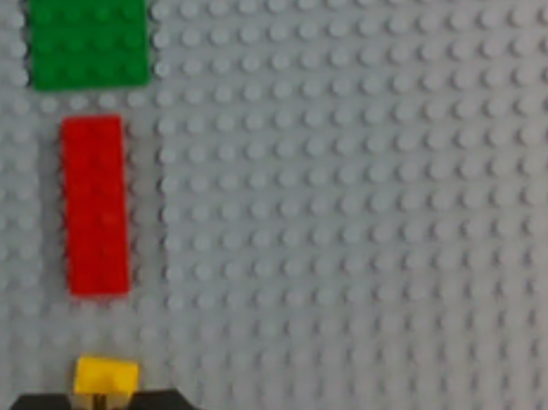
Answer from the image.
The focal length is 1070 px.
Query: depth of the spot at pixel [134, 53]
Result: approx. 28.5 cm
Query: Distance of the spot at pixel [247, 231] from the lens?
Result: approx. 29.2 cm
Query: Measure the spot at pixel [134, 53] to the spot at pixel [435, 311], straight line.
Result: approx. 10.5 cm
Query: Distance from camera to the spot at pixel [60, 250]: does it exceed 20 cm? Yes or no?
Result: yes
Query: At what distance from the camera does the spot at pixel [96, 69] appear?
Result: approx. 28.3 cm
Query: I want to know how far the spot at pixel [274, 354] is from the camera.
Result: approx. 29.1 cm
